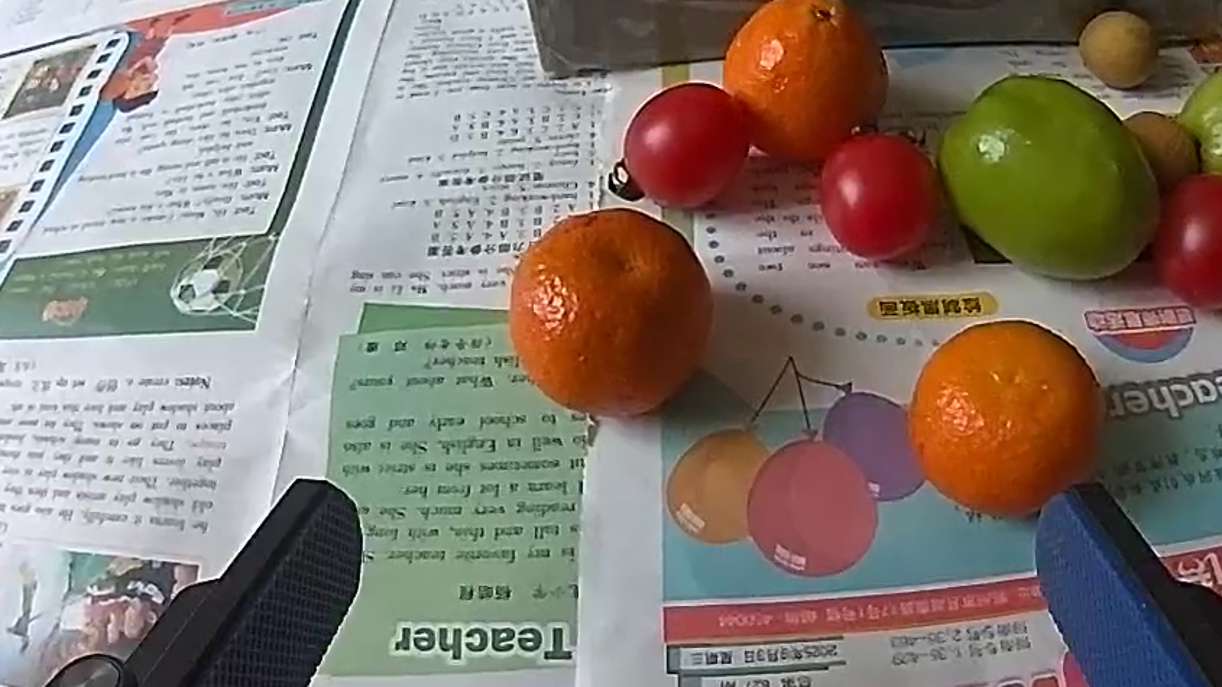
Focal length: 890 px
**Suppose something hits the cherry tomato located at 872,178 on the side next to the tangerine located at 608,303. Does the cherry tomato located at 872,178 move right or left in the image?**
right

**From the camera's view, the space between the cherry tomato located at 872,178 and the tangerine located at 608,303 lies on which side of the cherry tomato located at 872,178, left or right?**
left

